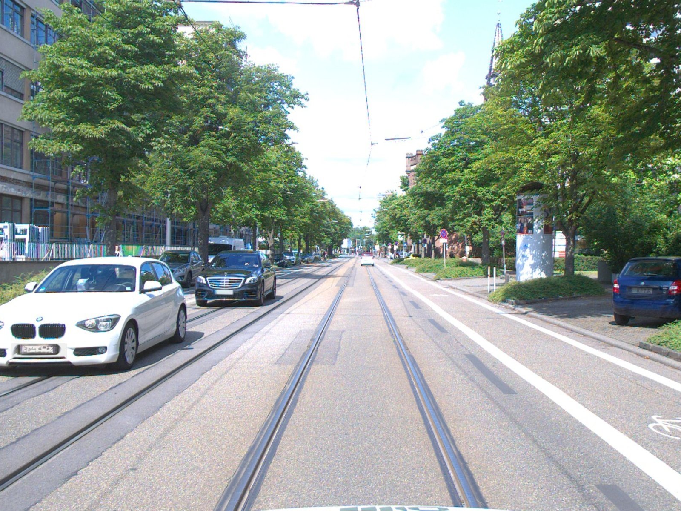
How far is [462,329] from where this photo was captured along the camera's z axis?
46.1 feet

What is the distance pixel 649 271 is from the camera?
16.1 meters

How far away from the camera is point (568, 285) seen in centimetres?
2514

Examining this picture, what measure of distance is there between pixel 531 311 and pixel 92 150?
48.2 feet

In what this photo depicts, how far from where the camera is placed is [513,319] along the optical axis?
54.9 ft

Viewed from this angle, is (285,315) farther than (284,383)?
Yes

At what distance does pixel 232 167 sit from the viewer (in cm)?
3735

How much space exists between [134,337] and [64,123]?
1504 centimetres

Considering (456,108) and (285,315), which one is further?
(456,108)

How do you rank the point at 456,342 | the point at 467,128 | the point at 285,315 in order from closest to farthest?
the point at 456,342, the point at 285,315, the point at 467,128

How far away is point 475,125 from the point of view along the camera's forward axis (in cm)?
4217

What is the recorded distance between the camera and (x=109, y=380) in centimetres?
833

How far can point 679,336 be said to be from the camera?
10.9 m

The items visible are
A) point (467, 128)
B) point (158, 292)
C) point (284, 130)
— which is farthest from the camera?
point (467, 128)

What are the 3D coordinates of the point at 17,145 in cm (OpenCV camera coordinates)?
(-2114, -686, 4551)

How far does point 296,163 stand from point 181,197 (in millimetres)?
32311

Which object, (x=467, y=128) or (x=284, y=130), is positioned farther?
(x=467, y=128)

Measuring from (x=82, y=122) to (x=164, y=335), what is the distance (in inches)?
543

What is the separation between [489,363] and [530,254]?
2005 cm

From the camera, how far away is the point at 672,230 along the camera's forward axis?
88.4ft

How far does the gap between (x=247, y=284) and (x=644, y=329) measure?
10.4 metres

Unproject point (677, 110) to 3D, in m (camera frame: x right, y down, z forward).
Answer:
(8.63, -3.53, 17.38)

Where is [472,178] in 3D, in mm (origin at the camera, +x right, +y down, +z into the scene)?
(8152, -4557, 42346)
